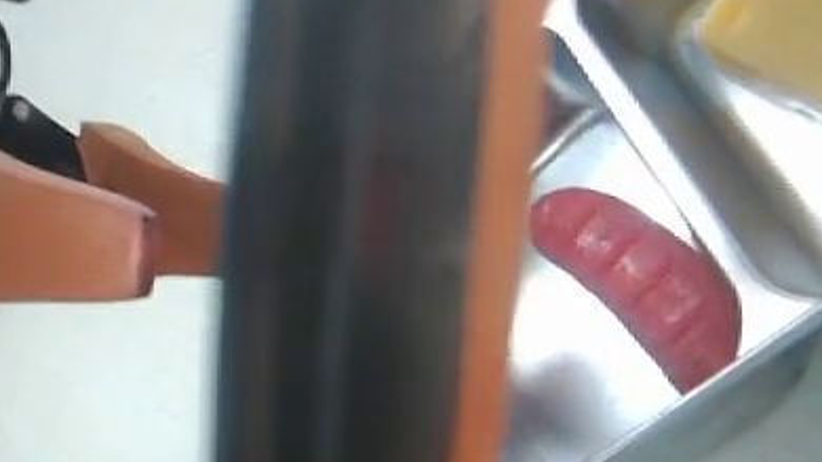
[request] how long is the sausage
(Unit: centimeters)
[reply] About 7.0 centimetres
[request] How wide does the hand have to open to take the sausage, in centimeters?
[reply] About 2.7 centimetres
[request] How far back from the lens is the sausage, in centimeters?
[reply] About 28.5 centimetres
